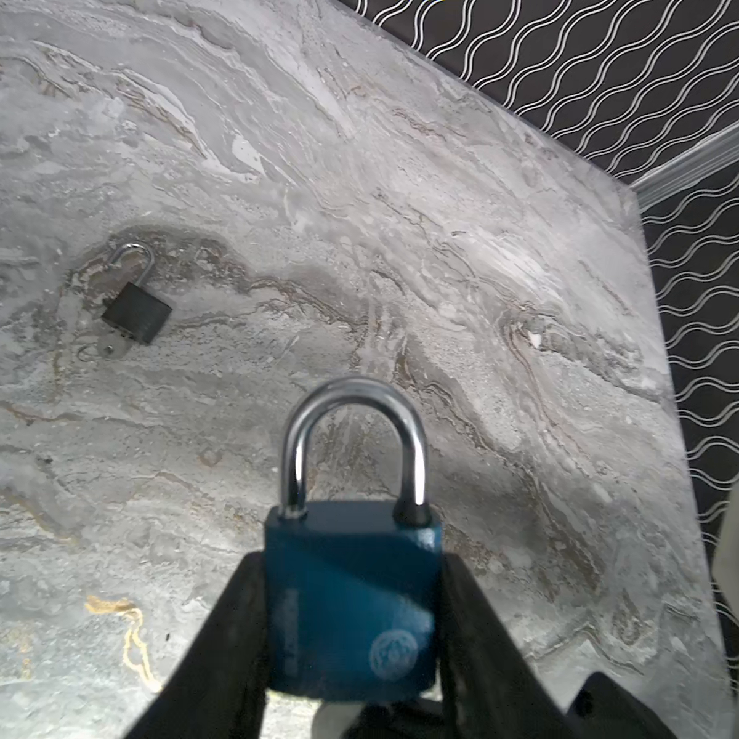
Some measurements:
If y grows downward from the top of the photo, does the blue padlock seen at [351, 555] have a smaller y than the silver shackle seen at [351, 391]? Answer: no
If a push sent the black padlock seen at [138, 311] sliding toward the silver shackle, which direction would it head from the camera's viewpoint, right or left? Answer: right
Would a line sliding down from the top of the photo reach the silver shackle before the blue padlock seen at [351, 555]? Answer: yes
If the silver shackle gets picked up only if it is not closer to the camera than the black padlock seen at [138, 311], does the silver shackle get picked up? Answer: no
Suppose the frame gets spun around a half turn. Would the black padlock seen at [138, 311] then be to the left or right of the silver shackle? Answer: right
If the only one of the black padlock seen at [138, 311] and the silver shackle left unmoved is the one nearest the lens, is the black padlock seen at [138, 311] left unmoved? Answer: no
